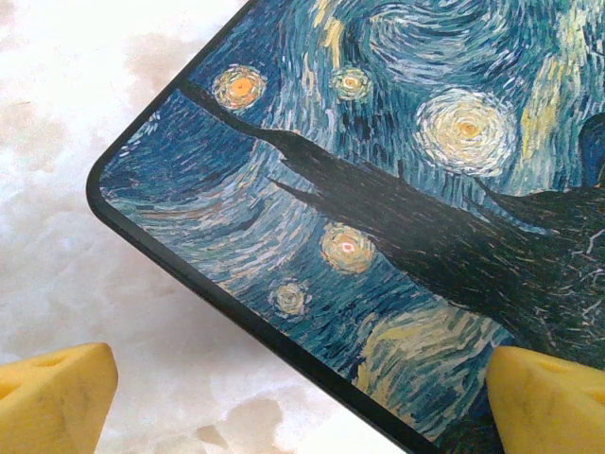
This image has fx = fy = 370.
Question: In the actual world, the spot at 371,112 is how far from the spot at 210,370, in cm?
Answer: 13.6

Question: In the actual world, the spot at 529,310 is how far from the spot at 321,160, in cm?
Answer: 6.7

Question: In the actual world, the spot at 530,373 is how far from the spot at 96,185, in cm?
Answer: 12.1

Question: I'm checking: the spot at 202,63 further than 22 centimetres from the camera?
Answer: Nope

